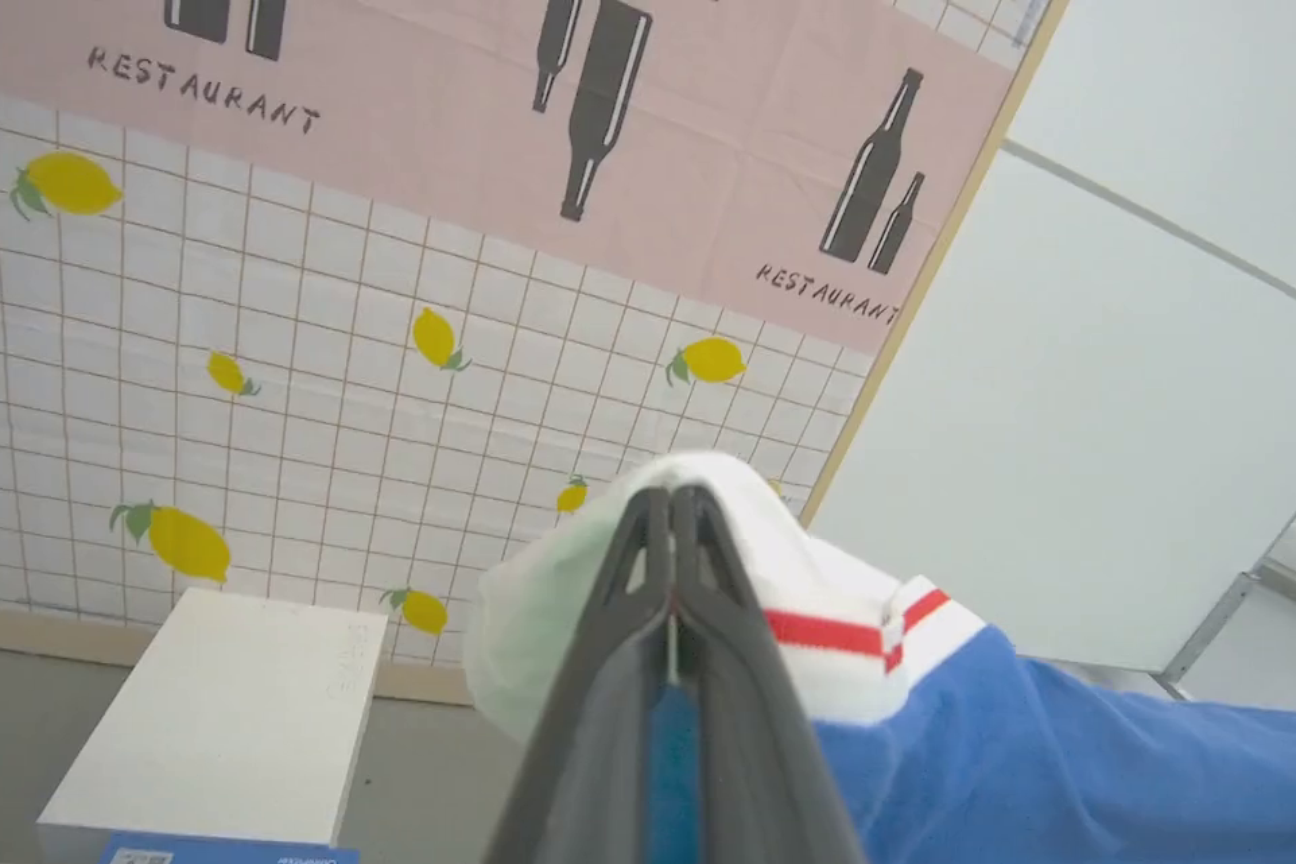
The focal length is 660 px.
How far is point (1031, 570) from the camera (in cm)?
124.4
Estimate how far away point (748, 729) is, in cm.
6.5
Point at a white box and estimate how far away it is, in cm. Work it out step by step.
Pixel: (214, 756)
Edge pixels: (100, 723), (354, 759)
Apparent size = sqrt((354 - 100)^2 + (759 - 723)^2) = 257 px
Physical size ≈ 22.9 cm
Distance from the camera = focal length * physical size / apparent size = 660 * 22.9 / 257 = 58.8 cm
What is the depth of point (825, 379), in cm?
75.2
